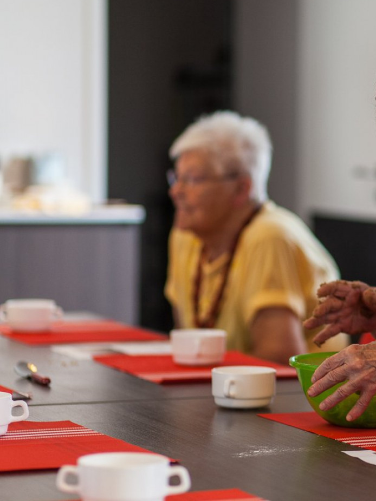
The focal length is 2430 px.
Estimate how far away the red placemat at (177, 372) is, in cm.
429.8
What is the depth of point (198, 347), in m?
4.292
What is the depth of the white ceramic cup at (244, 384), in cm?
382.0
